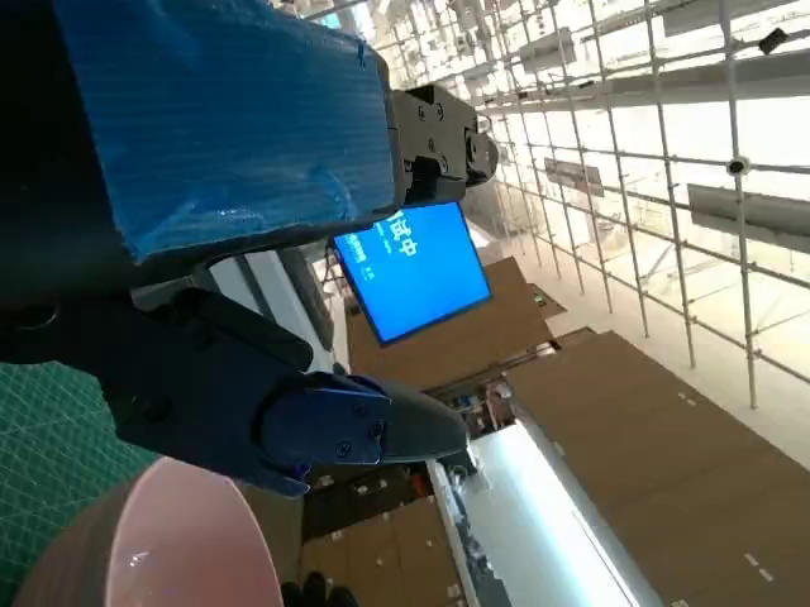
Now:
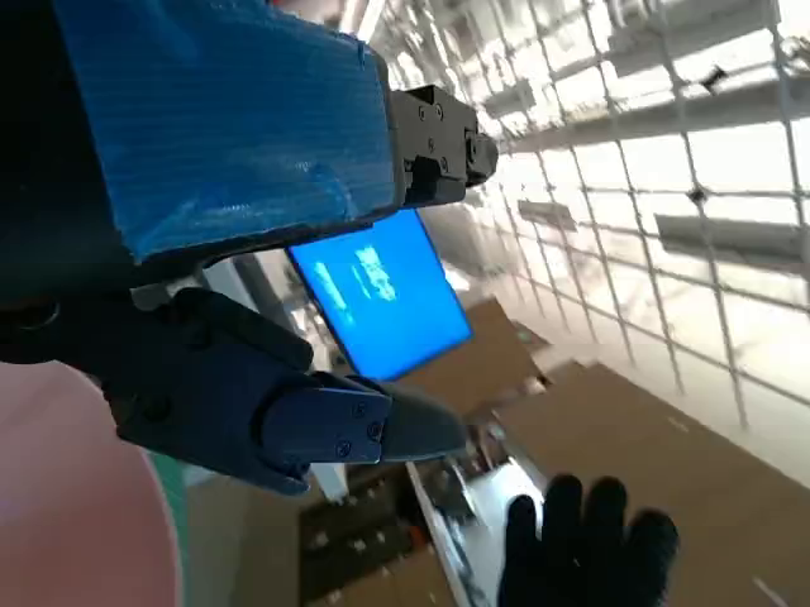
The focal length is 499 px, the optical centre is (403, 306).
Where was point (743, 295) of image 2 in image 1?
[771, 275]
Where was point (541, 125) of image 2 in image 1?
[578, 82]
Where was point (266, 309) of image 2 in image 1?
[287, 257]
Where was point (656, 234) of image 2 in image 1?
[686, 205]
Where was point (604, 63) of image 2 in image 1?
[653, 18]
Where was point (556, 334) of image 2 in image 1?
[571, 300]
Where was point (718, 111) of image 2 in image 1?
[772, 78]
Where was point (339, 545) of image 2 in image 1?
[343, 487]
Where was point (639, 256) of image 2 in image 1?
[667, 226]
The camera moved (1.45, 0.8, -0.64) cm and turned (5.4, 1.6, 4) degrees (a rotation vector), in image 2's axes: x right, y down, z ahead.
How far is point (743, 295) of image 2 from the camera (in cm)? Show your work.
Match in image 1: (771, 275)
Lens distortion: small
With the camera's turn undone = (771, 275) rotated by (-5.4, -1.6, -4) degrees = (747, 298)
Disparity in x = 747 - 743 = 4 px, too small to triangulate
Depth ≈ 282.9 cm
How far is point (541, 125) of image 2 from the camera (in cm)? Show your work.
Match in image 1: (578, 82)
Lens distortion: small
With the camera's turn undone = (578, 82) rotated by (-5.4, -1.6, -4) degrees = (543, 128)
Disparity in y = 128 - 125 = 3 px, too small to triangulate
Depth ≈ 403.7 cm
